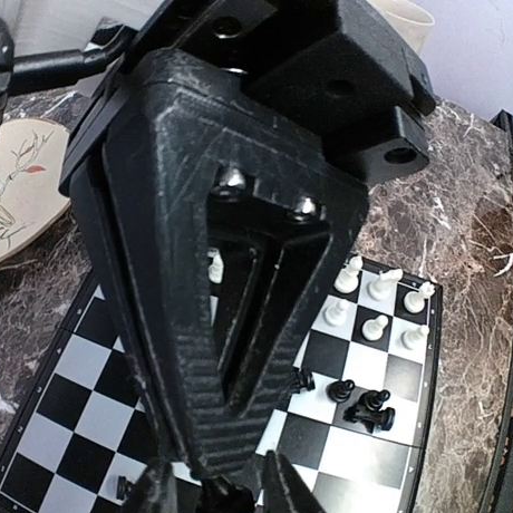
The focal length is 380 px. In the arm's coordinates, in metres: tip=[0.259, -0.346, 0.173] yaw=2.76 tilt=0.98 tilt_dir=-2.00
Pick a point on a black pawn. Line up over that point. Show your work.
Black pawn: pixel (225, 504)
Going straight down, the gripper lands at: (219, 472)
Offset right in the picture ≈ 0.001 m
Offset up in the picture ≈ -0.009 m
Picture right, in the arm's axes = (cos(yaw), sin(yaw)) = (cos(2.76), sin(2.76)) = (-0.928, 0.372)
Picture up, in the arm's axes = (-sin(yaw), cos(yaw)) = (-0.372, -0.928)
Move = offset right * picture right + offset up * picture up = 0.001 * (-0.928, 0.372) + (-0.009) * (-0.372, -0.928) = (0.002, 0.009) m
Target = tip + move = (0.259, -0.346) + (0.002, 0.009) = (0.261, -0.337) m
Distance to move = sqrt(0.002^2 + 0.009^2) = 0.009 m
Already lined up (within 0.02 m)? 0.009 < 0.02, so yes
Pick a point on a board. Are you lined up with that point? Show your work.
Board: pixel (79, 435)
Going straight down, the gripper lands at: (219, 472)
Offset right in the picture ≈ -0.082 m
Offset up in the picture ≈ 0.025 m
Picture right, in the arm's axes = (cos(yaw), sin(yaw)) = (cos(2.76), sin(2.76)) = (-0.928, 0.372)
Picture up, in the arm's axes = (-sin(yaw), cos(yaw)) = (-0.372, -0.928)
Move = offset right * picture right + offset up * picture up = -0.082 * (-0.928, 0.372) + 0.025 * (-0.372, -0.928) = (0.067, -0.054) m
Target = tip + move = (0.259, -0.346) + (0.067, -0.054) = (0.326, -0.400) m
Distance to move = sqrt(0.067^2 + (-0.054)^2) = 0.086 m
Lined up (within 0.02 m)? 0.086 >= 0.02, so no
